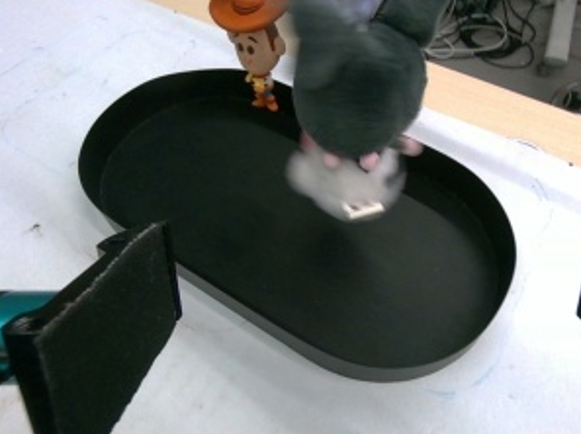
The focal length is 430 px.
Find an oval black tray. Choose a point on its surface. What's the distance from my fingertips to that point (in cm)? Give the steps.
Where the fingertips would meet: at (365, 245), depth ≈ 11.2 cm
Oval black tray: at (493, 229), depth ≈ 26.7 cm
Ahead = object depth - fingertip depth = 26.7 - 11.2 = 15.5 cm
Right of the fingertips ≈ 9.3 cm
Down from the fingertips ≈ -0.1 cm
Distance = √(ahead² + right² + down²) = √(15.5² + 9.3² + (-0.1)²) = 18.1 cm
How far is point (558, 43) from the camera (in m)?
1.377
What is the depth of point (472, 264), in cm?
26.6
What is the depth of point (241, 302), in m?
0.223
